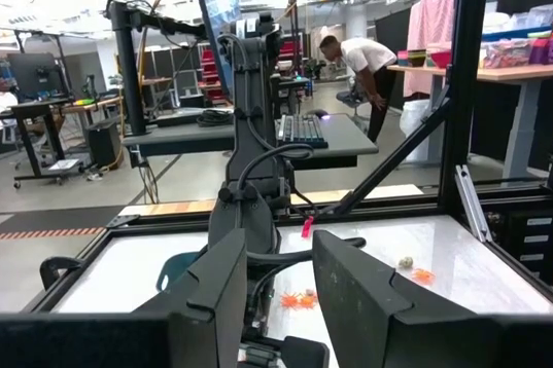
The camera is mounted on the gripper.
**Question:** Along the gripper's pointing direction, would the orange spider at (289, 299) lie beyond a 43 cm advance? (yes/no)
**Answer:** no

**Question:** In the gripper frame, how far must I translate up or down so I'm aligned with the orange spider at (289, 299) (centimetres)? Tell me briefly.
**Answer:** Approximately 26.8 cm down.

**Question:** If the gripper were to line up with the orange spider at (289, 299), would it shift left or right? Tell me briefly.
**Answer:** Easy: right.

